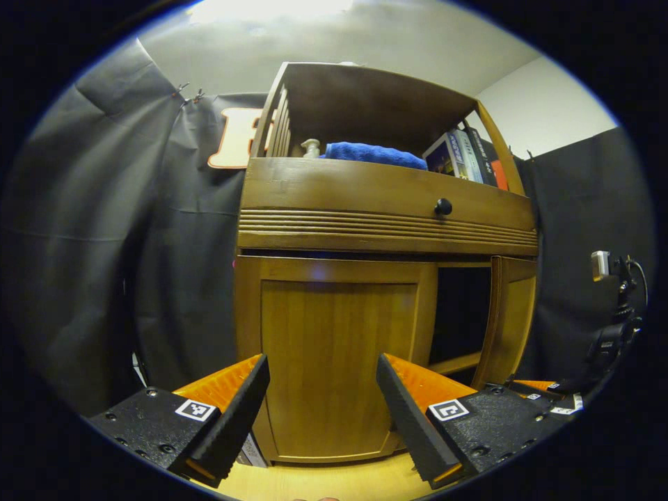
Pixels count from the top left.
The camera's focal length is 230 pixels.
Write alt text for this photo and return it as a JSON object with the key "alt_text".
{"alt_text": "Fisheye view of a wooden cabinet with a drawer, a partly open door, and a shelf holding books and a blue cloth, with gripper fingers in front."}
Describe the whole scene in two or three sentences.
A wooden cabinet stands in front of black fabric hangings, seen through a fisheye lens with a gripper's two black and orange fingers in the foreground. Its open top shelf holds a rolled blue cloth, a small pale object and some books, above a drawer with a black knob. Below the drawer, the left door is shut and the right door is ajar.
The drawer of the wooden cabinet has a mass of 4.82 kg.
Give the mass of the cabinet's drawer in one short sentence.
The drawer has a mass of 4.82 kg.
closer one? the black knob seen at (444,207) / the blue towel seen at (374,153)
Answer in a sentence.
Of the two, the black knob seen at (444,207) and the blue towel seen at (374,153), the one nearest the camera is the black knob.
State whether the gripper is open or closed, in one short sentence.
The gripper is open.
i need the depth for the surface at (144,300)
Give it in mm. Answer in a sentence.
From where the picture was taken, the surface at (144,300) is about 429 millimetres away.
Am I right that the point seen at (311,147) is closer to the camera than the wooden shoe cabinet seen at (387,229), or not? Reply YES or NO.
NO
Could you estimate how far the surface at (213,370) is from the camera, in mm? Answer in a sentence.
The estimated depth of the surface at (213,370) from the camera is 525 millimetres.
